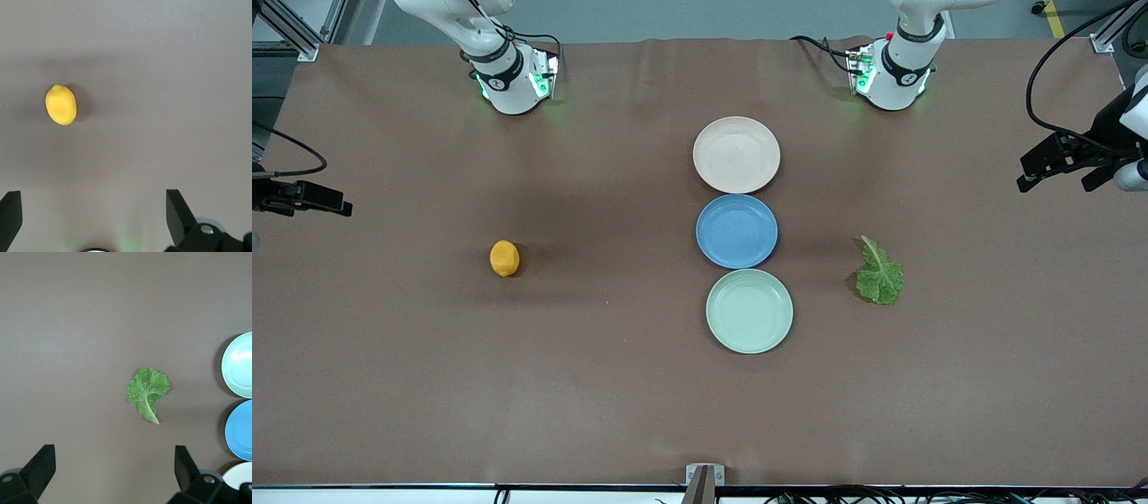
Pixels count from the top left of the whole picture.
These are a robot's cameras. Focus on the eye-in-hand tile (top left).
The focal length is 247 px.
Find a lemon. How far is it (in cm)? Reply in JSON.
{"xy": [61, 105], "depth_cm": 50.9}
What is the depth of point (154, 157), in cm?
60.3
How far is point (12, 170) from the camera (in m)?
0.630
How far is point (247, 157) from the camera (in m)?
0.594
